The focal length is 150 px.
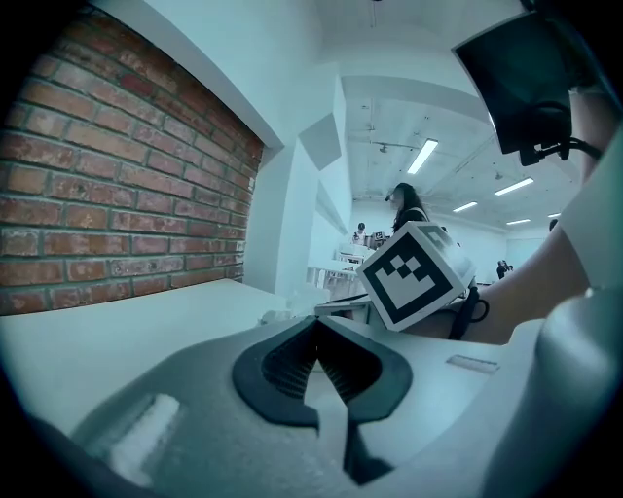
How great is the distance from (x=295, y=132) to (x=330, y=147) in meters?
0.274

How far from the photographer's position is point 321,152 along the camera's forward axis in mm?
797

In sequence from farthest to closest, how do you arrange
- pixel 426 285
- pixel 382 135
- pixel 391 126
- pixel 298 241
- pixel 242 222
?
1. pixel 382 135
2. pixel 391 126
3. pixel 298 241
4. pixel 242 222
5. pixel 426 285

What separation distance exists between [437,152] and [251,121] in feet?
11.224

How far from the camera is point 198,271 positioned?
444 millimetres

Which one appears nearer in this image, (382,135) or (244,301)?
(244,301)

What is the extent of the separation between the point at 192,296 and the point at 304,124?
83.0 cm

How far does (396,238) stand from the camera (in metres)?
0.107

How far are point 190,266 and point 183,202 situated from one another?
0.213 metres

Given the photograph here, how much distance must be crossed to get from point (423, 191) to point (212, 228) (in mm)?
5248

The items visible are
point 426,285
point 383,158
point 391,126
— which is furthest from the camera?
point 383,158

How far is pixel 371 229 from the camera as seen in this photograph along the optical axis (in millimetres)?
4052

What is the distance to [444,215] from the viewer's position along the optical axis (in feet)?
12.134

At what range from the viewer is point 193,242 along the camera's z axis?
415mm

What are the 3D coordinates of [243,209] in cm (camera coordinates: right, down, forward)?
(-32.2, -17.4, 62.8)

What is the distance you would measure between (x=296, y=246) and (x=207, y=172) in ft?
1.748

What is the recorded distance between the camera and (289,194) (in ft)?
2.107

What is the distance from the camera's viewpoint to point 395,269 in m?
0.106

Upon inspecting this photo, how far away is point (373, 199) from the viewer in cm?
399.2

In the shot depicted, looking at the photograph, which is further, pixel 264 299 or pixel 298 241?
pixel 298 241

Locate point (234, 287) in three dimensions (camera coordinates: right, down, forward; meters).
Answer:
(-0.292, 0.148, 0.490)

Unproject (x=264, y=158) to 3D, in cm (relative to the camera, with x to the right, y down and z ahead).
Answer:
(-24.8, -44.7, 64.8)

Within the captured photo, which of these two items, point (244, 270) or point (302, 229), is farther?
point (302, 229)
